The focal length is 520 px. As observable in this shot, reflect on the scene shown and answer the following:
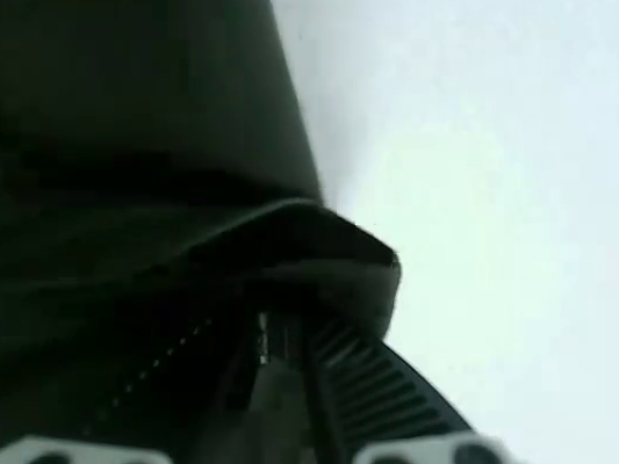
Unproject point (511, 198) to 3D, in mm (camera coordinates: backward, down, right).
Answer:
(-163, -10, 63)

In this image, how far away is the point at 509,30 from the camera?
14.2cm

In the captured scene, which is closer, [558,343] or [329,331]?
[329,331]

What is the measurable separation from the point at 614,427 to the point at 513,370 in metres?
0.076

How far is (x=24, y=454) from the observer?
0.072m

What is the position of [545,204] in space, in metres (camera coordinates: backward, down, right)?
(-0.169, -0.009, 0.076)

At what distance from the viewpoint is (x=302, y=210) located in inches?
5.36

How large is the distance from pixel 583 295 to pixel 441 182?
81 millimetres

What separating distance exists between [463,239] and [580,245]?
0.049m

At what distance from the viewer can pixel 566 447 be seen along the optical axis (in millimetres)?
218

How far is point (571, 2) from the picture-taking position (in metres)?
0.146

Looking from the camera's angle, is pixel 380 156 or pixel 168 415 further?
pixel 380 156

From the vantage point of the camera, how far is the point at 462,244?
0.162m

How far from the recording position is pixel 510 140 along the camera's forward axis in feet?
0.509

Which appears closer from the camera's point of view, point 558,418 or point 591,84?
point 591,84

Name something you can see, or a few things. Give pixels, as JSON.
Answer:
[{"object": "dark shirt", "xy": [102, 179]}]

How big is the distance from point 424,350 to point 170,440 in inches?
4.28

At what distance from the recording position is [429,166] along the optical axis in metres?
0.148
